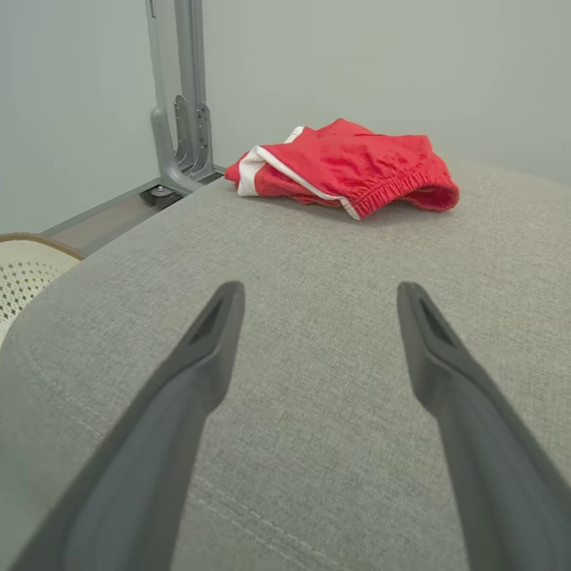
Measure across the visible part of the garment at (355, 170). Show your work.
Physical span ≈ 18.6 cm
Edges: (251, 149), (458, 191)
Apparent span = √((458 - 251)² + (191 - 149)²) = 211 px
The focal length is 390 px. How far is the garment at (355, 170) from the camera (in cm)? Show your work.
Distance = focal length × physical span / apparent span = 390 × 18.6 / 211 = 34.4 cm
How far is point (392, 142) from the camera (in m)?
0.35
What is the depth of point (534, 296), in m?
0.27
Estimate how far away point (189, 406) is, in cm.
7.3
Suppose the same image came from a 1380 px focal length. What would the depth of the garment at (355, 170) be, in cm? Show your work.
Distance = focal length × physical span / apparent span = 1380 × 18.6 / 211 = 121.6 cm
